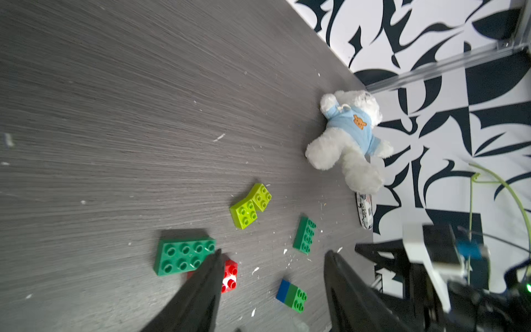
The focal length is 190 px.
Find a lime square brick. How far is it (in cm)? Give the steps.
Pixel: (242, 210)
Edges: (237, 203), (250, 224)
Apparent span = √((250 - 237)² + (224 - 203)²) = 25 px
True span ≈ 3.6 cm
Distance = focal length × true span / apparent span = 190 × 3.6 / 25 = 27.4 cm
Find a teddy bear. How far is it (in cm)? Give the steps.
Pixel: (347, 141)
Edges: (342, 173), (367, 92)
Apparent span = √((367 - 342)² + (173 - 92)²) = 85 px
True span ≈ 21.7 cm
Distance = focal length × true span / apparent span = 190 × 21.7 / 85 = 48.5 cm
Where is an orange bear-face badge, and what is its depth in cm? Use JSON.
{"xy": [358, 121], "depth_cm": 46.2}
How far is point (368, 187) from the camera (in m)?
0.38
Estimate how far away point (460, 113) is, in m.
0.62
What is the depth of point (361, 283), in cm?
7.0
